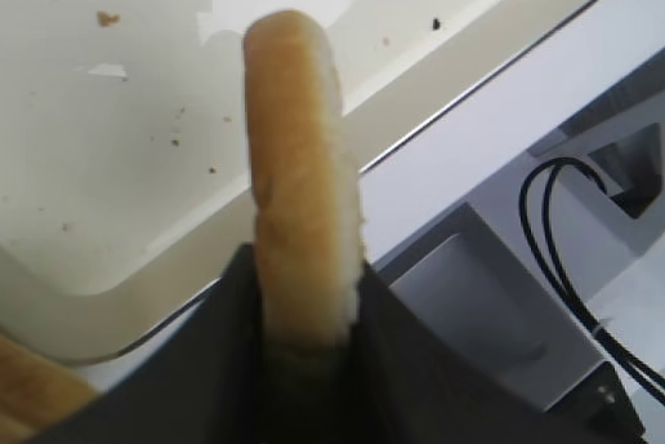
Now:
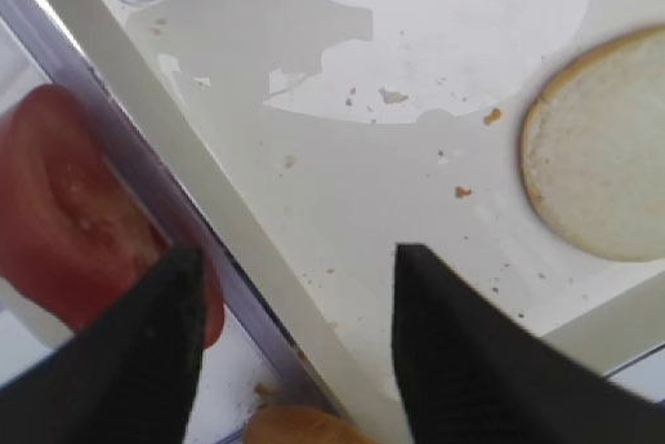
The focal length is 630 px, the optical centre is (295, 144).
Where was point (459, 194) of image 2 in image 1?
[103, 21]
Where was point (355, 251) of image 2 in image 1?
out of view
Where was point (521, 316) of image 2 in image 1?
[215, 176]
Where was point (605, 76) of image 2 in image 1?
out of view
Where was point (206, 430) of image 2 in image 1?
out of view
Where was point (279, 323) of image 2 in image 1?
out of view
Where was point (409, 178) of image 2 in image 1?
[30, 3]
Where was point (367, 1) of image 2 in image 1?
out of view
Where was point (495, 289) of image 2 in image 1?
[177, 145]
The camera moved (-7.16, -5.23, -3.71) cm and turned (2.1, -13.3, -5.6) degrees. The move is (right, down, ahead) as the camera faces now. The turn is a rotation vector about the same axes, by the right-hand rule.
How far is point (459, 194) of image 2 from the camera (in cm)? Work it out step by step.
Match in image 1: (103, 21)
Lens distortion: small
Without the rotation = (103, 21) rotated by (-2.1, 13.3, 5.6) degrees = (266, 39)
Shift in x = 266 - 459 = -193 px
Pixels from centre = 266 - 295 = -29 px
Depth = (focal length × move right - pixels from centre × move ahead) / shift = (630 × (-7.16) - (-29) × (-3.71)) / (-193) = (-4510.8 - 107.59) / (-193) = -4618.39 / (-193) = 23.9 cm
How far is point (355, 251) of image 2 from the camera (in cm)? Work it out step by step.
Match in image 1: out of view, so can't triangulate
Estimated depth ≈ 24.7 cm
